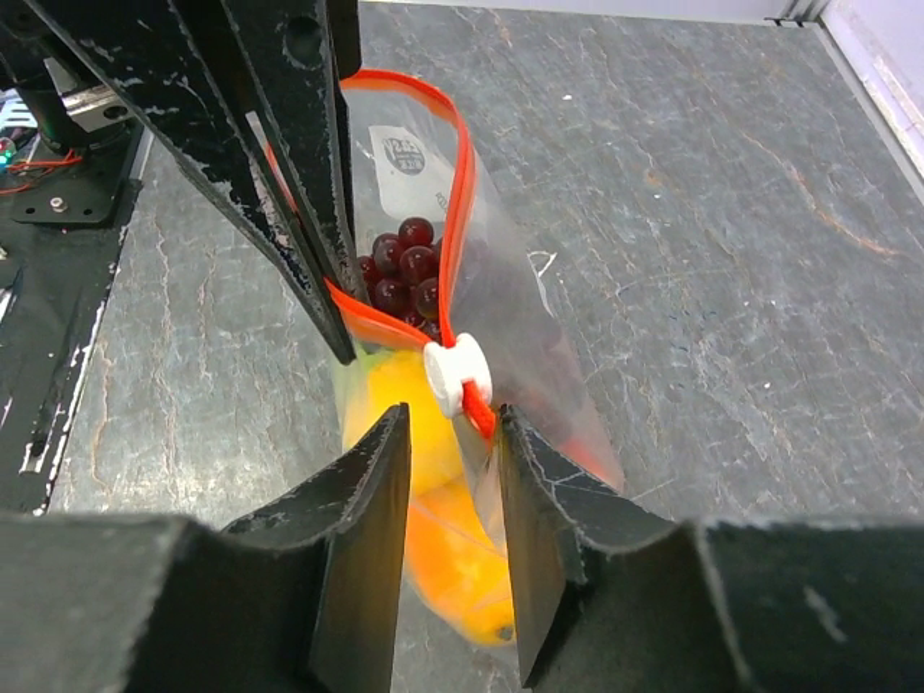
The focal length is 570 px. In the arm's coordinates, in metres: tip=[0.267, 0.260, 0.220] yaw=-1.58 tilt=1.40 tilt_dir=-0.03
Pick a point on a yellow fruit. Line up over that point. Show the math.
Yellow fruit: pixel (459, 573)
Where the gripper would land: (454, 412)
Offset right in the picture ~ 0.015 m
Offset up in the picture ~ -0.025 m
Picture right, in the arm's axes = (cos(yaw), sin(yaw)) = (cos(-1.58), sin(-1.58)) = (-0.009, -1.000)
Picture up, in the arm's axes = (-sin(yaw), cos(yaw)) = (1.000, -0.009)
Move = offset right * picture right + offset up * picture up = 0.015 * (-0.009, -1.000) + (-0.025) * (1.000, -0.009) = (-0.025, -0.015) m
Target = tip + move = (0.267, 0.260) + (-0.025, -0.015) = (0.242, 0.245) m
Distance to move = sqrt((-0.025)**2 + (-0.015)**2) = 0.029 m
Lined up before the move (within 0.02 m)? 0.029 >= 0.02, so no
